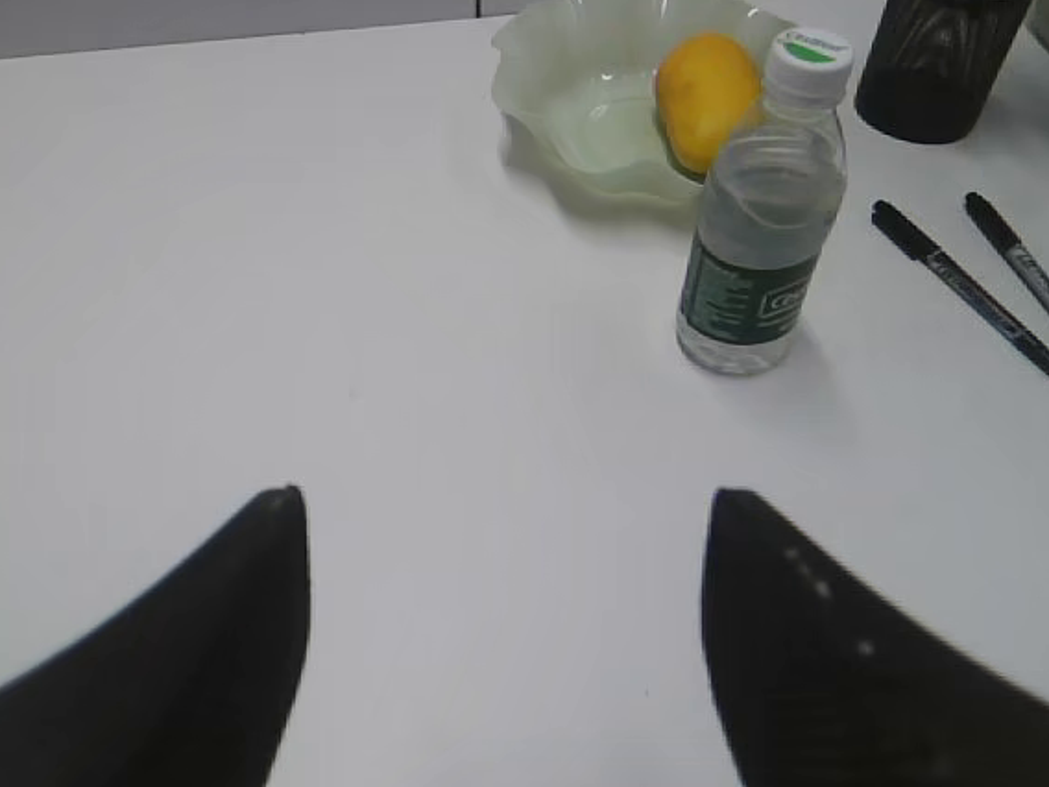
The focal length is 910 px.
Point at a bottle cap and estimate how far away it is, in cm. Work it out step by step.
Location: (807, 65)
Endpoints: (767, 55), (847, 77)
Size in the image = √((847 − 767)² + (77 − 55)²) = 83 px
Physical size ≈ 3.1 cm
Depth = focal length × physical size ÷ size in the image = 910 × 3.1 ÷ 83 = 34.0 cm
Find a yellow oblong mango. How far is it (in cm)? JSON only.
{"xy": [710, 80], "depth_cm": 54.8}
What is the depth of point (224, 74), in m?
0.649
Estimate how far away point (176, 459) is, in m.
0.423
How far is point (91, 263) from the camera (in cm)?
51.5
